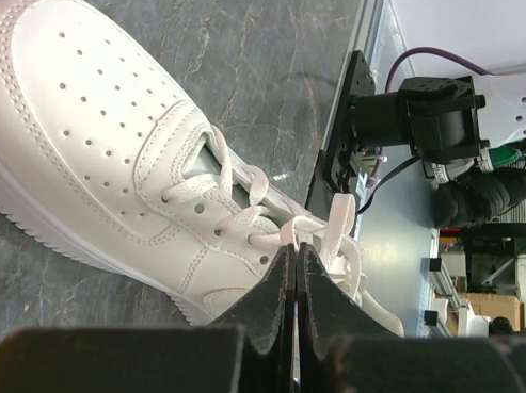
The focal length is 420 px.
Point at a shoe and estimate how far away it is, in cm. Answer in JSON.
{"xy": [80, 140], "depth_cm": 14.6}
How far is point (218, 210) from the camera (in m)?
0.175
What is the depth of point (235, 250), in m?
0.182
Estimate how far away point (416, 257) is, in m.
0.776
